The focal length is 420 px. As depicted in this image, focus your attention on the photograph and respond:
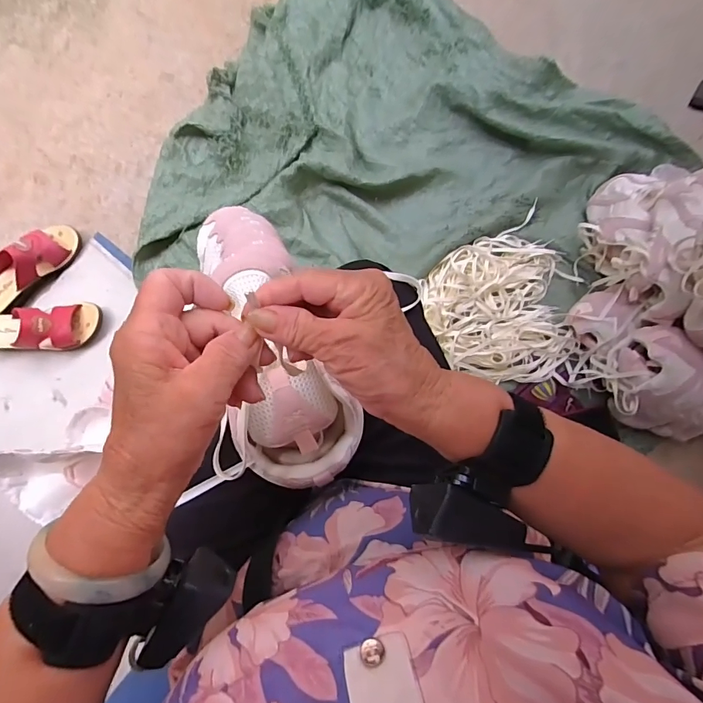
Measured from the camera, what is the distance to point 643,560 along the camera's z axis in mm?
231

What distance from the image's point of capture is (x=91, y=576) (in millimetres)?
199

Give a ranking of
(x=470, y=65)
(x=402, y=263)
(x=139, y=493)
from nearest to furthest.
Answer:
1. (x=139, y=493)
2. (x=402, y=263)
3. (x=470, y=65)

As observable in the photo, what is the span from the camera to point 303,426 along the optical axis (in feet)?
1.156

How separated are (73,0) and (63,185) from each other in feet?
1.518

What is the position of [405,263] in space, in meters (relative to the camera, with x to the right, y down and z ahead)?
(0.107, -0.174, 0.837)

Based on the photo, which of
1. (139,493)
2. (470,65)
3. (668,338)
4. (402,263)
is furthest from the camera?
(470,65)

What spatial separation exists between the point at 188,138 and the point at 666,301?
93.4 centimetres

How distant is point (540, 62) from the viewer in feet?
2.909

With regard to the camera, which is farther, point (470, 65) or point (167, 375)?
point (470, 65)

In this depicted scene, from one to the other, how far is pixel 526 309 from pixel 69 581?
85.4cm

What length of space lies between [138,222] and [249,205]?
24.4 cm

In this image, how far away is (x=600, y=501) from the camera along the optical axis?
0.781 feet

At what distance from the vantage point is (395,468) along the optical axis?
1.291 ft

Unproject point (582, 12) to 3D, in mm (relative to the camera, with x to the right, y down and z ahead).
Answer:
(520, -764, 966)

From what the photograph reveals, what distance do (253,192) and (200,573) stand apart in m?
0.803

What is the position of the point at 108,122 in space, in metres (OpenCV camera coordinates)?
(-0.527, -0.493, 0.927)

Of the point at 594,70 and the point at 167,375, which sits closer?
the point at 167,375

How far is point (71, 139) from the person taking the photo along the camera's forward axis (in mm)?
918

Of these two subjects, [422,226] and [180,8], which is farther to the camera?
[180,8]

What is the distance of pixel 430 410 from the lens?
0.226 metres

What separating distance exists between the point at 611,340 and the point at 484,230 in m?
0.315

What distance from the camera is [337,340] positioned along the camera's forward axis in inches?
8.50
